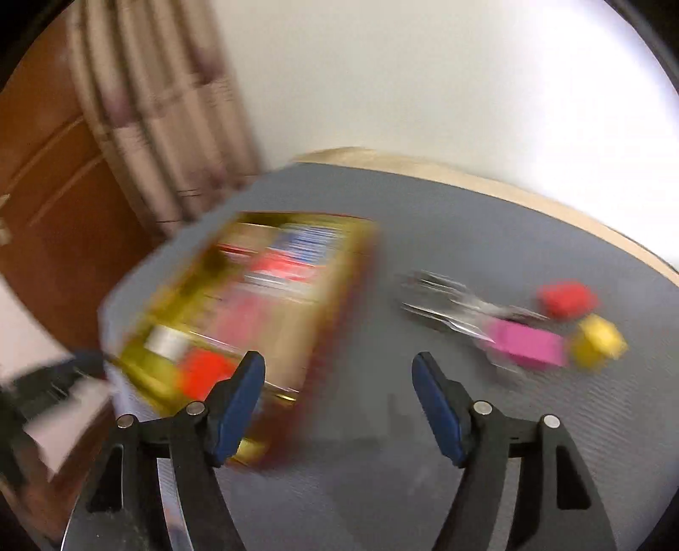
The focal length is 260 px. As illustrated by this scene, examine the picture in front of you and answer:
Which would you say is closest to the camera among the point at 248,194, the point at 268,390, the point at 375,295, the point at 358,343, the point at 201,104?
the point at 268,390

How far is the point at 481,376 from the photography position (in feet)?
0.54

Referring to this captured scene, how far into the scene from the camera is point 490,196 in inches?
13.07

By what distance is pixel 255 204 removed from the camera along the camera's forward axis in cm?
41.6

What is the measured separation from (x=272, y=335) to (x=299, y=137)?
557mm

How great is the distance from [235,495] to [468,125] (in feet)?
1.77

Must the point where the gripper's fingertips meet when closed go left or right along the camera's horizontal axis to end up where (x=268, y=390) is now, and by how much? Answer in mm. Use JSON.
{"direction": "left", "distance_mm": 50}

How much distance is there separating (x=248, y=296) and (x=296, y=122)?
515 millimetres

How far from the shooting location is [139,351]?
18.8cm

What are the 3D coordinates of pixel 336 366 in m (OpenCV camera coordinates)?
(-0.001, 0.061, 0.193)

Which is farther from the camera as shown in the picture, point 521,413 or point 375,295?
point 375,295

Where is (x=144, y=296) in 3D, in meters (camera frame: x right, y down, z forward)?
(-0.278, 0.013, 0.301)

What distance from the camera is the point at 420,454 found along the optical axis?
137 millimetres

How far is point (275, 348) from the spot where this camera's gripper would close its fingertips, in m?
0.08

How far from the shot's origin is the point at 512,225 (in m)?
0.28

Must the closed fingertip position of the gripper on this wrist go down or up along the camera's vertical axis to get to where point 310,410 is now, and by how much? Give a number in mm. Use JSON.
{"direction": "down", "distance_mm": 52}

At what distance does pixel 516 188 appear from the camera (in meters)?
0.33

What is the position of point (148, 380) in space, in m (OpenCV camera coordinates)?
(-0.169, 0.084, 0.177)

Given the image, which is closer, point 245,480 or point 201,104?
point 245,480

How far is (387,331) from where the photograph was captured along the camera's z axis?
0.21 m

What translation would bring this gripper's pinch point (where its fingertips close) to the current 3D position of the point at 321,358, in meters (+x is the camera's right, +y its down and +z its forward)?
(-0.014, 0.019, 0.069)

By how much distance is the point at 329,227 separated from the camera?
0.856 feet

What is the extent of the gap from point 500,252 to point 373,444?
9.23 inches

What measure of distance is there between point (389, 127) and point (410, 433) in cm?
48.9

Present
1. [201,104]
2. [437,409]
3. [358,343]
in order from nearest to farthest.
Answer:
[437,409] → [358,343] → [201,104]

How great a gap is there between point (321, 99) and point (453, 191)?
0.35 m
